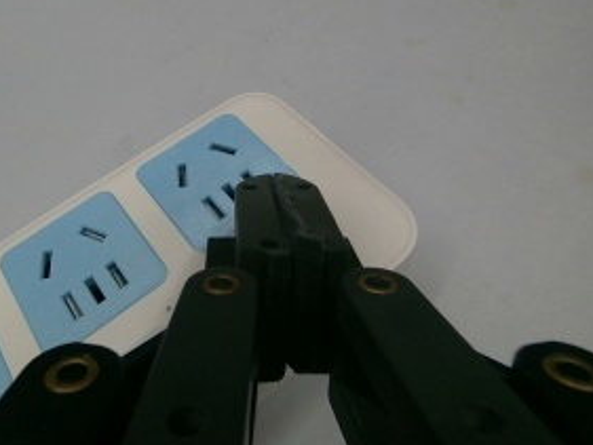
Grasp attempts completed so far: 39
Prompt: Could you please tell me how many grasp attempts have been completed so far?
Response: So far, 39 grasp attempts have been completed.

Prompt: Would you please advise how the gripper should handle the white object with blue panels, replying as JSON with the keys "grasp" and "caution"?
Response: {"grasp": "Hold it by the outer edges of the white casing", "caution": "Keep the fingertips out of the slots"}

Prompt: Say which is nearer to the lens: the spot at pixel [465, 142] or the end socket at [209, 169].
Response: the end socket at [209, 169]

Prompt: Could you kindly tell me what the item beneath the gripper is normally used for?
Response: It is normally used to supply electricity to several plugged-in devices from one outlet.

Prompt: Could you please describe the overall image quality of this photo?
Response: The photo is a little soft and grainy, with dull, muted lighting.

